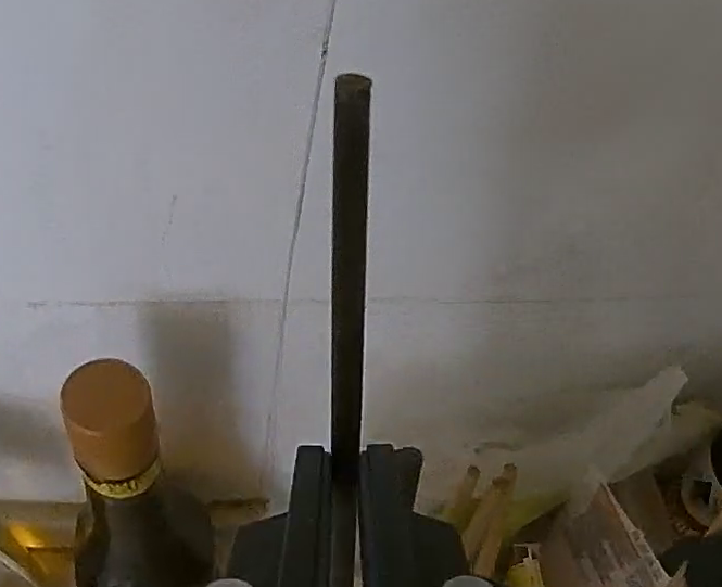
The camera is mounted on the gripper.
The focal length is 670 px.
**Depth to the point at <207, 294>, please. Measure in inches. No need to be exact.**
9 inches

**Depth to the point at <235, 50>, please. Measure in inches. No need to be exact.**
7 inches

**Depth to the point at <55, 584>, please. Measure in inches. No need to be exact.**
14 inches

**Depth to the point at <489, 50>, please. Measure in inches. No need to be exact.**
7 inches

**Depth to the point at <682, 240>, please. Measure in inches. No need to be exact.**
10 inches

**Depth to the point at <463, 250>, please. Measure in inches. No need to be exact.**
10 inches

